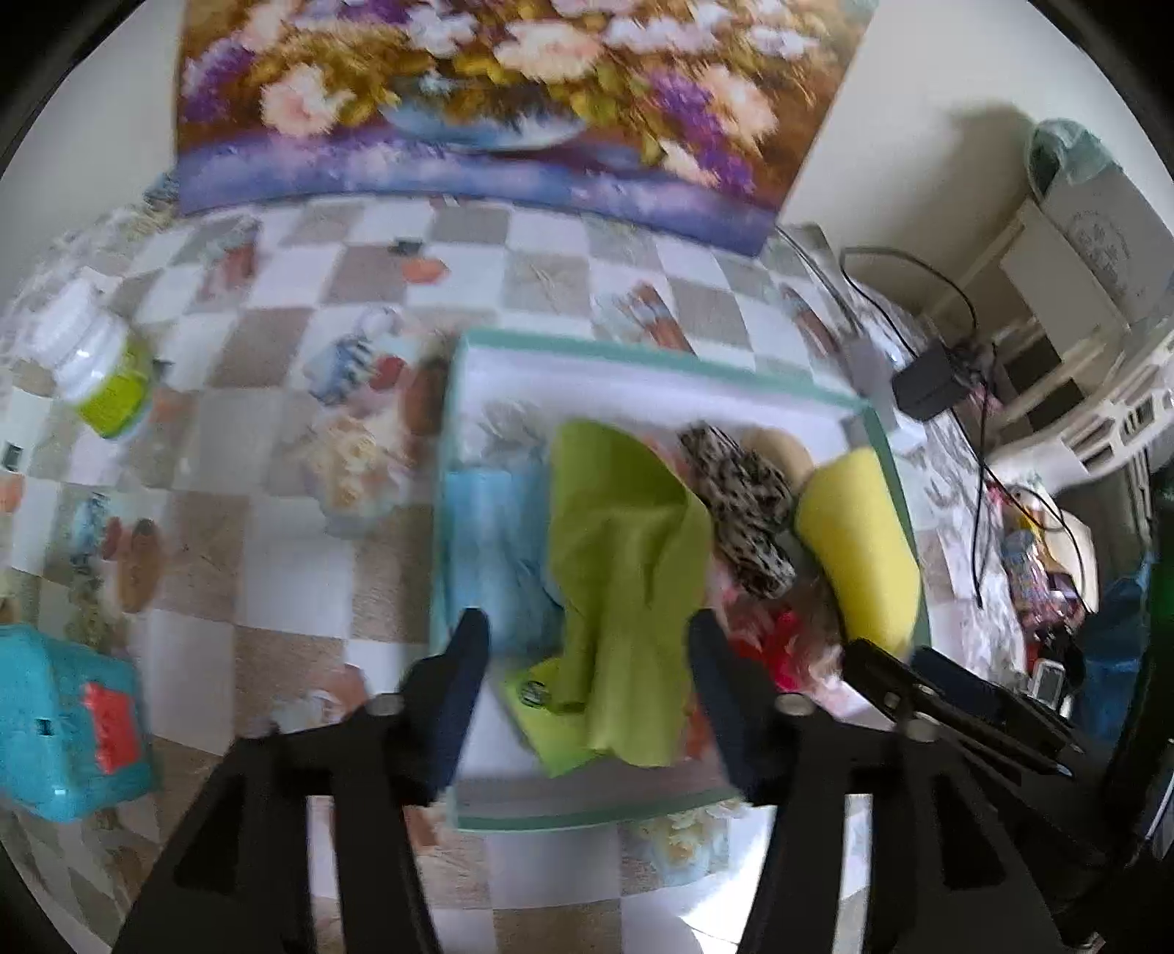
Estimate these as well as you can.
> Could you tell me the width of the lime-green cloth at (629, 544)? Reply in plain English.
The span of the lime-green cloth at (629, 544) from edge to edge is 5.3 cm.
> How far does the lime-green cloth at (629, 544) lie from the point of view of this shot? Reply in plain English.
Looking through the camera, the lime-green cloth at (629, 544) is about 15.5 cm away.
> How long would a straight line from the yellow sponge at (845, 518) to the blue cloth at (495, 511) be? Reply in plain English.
The actual distance between the yellow sponge at (845, 518) and the blue cloth at (495, 511) is close to 15.1 cm.
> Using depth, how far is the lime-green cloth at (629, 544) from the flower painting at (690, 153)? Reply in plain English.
The distance separating the lime-green cloth at (629, 544) and the flower painting at (690, 153) is roughly 34.7 cm.
